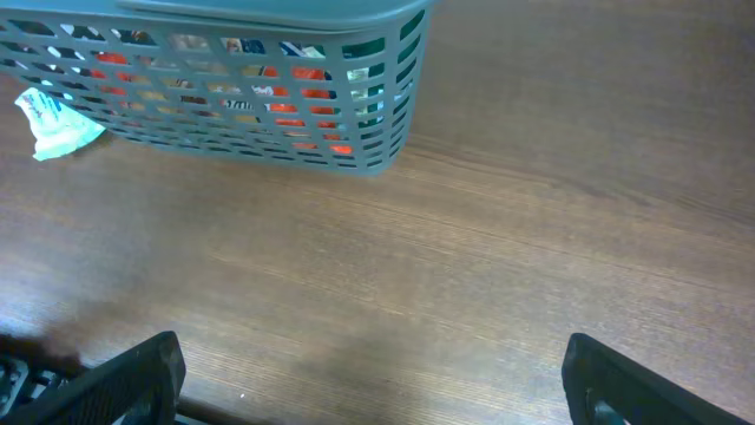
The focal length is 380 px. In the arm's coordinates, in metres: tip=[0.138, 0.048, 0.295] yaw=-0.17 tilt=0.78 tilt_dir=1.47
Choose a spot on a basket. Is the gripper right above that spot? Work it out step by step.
Basket: pixel (268, 84)
Where the gripper would land: (396, 350)
Offset right in the picture: about -0.082 m
Offset up in the picture: about 0.172 m
Picture right, in the arm's axes = (cos(yaw), sin(yaw)) = (cos(-0.17), sin(-0.17)) = (0.986, -0.169)
Picture up, in the arm's axes = (-sin(yaw), cos(yaw)) = (0.169, 0.986)
Move = offset right * picture right + offset up * picture up = -0.082 * (0.986, -0.169) + 0.172 * (0.169, 0.986) = (-0.052, 0.183) m
New position = tip + move = (0.138, 0.048) + (-0.052, 0.183) = (0.086, 0.231) m
Length of the move = sqrt((-0.052)^2 + 0.183^2) = 0.190 m
Lined up (within 0.02 m)? 0.190 >= 0.02, so no
